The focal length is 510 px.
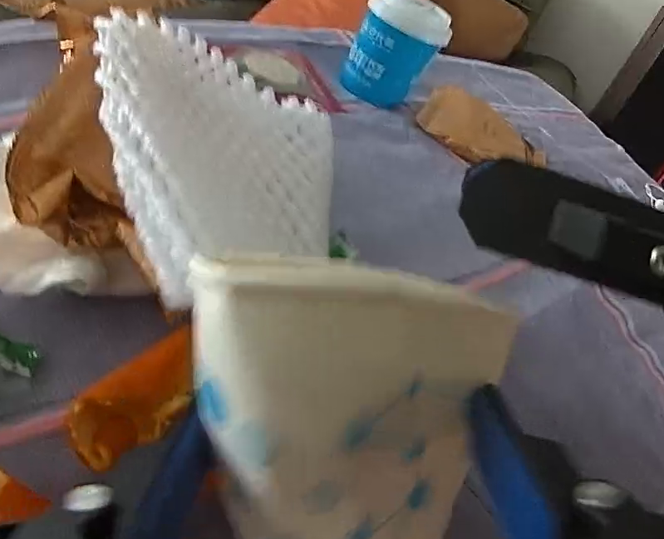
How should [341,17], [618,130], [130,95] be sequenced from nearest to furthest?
[130,95]
[341,17]
[618,130]

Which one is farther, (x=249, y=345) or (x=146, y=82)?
(x=146, y=82)

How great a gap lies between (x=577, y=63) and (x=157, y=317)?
1660 millimetres

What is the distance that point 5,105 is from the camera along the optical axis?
6.98 inches

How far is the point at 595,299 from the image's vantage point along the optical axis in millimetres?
253

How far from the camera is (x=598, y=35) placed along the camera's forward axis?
1338 mm

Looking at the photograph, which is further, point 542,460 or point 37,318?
point 37,318

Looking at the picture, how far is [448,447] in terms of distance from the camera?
106 mm

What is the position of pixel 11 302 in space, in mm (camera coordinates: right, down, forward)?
(-93, 10, 128)

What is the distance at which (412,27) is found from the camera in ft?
0.925

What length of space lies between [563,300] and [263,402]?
0.654 ft

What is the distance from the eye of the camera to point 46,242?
0.439 ft

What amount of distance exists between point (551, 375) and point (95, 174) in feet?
0.605

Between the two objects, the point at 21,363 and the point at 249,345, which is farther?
the point at 21,363

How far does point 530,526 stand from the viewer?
7.4cm

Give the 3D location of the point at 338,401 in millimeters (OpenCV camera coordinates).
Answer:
(1, 24, 92)

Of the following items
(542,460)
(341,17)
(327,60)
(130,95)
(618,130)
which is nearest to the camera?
(542,460)

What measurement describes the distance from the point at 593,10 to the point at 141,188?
1.667m

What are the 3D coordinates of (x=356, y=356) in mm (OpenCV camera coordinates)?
(4, 16, 92)

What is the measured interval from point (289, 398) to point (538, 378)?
14.0 centimetres

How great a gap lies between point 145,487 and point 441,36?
29.3 centimetres

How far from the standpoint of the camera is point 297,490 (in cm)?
9.1

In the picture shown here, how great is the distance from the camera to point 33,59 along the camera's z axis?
0.660 ft
